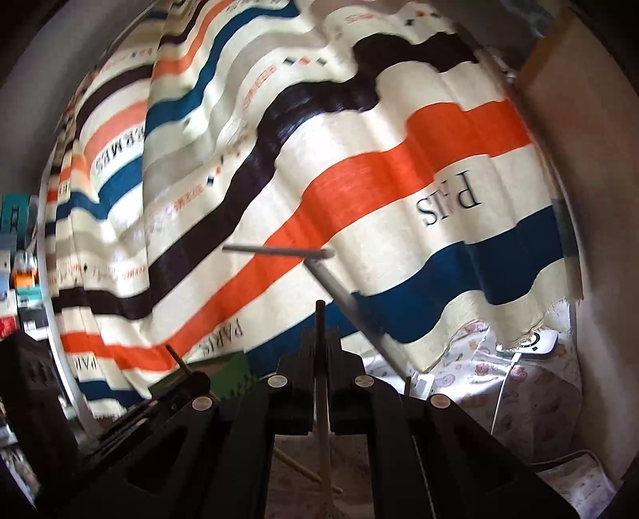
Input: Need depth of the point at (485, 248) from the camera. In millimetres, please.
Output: ~190 millimetres
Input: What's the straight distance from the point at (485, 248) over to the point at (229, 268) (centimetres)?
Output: ~43 centimetres
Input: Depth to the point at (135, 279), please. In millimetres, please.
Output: ~447 millimetres
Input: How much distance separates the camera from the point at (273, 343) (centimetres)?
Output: ~43 centimetres
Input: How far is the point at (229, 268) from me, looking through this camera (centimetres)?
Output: ~46 centimetres
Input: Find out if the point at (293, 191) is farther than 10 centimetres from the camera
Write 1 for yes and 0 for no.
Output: 1
